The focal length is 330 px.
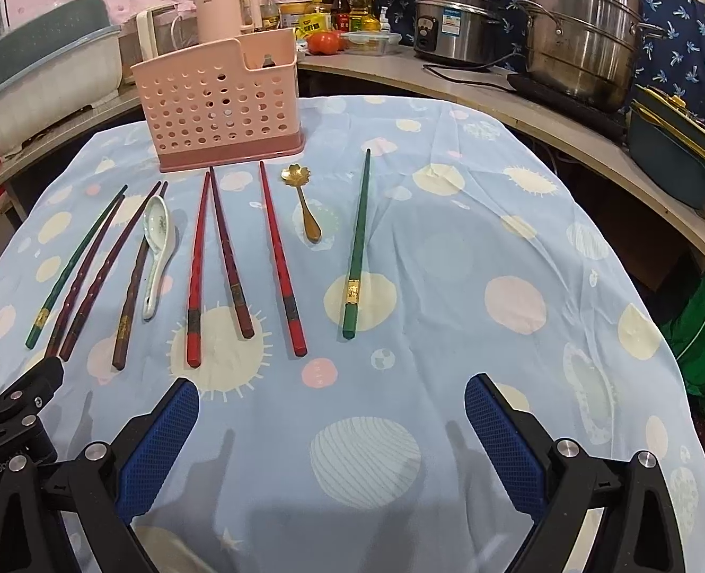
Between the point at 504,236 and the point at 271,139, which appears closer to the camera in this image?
the point at 504,236

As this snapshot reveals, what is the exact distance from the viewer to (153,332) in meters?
0.187

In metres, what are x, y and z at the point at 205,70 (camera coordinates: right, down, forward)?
(-0.149, -0.226, 0.263)

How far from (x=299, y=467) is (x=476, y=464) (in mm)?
86

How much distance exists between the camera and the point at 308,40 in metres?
0.760

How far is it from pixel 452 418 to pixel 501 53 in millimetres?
1200

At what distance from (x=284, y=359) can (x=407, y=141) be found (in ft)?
0.999

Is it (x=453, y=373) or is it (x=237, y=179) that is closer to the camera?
(x=453, y=373)

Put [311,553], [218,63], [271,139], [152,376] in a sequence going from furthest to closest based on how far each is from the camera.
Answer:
[271,139] → [218,63] → [152,376] → [311,553]

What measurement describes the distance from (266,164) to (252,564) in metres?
0.348

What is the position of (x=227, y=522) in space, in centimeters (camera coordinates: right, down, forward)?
(-5.6, 10.9, 11.5)

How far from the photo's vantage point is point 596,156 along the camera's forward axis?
1.251 feet

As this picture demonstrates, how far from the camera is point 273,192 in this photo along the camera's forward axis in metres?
0.295

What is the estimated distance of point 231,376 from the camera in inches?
6.72

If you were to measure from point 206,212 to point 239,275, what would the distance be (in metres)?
0.096

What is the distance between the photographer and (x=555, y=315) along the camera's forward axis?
0.647ft

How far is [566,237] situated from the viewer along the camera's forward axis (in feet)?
0.826

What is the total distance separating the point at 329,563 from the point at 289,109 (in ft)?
1.258

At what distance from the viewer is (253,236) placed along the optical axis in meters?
0.252

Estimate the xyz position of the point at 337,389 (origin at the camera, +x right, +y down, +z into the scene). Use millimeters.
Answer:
(-7, 54, 167)

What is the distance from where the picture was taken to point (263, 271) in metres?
0.226

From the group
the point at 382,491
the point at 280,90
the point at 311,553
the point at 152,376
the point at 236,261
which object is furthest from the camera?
the point at 280,90

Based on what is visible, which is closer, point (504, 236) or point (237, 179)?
point (504, 236)
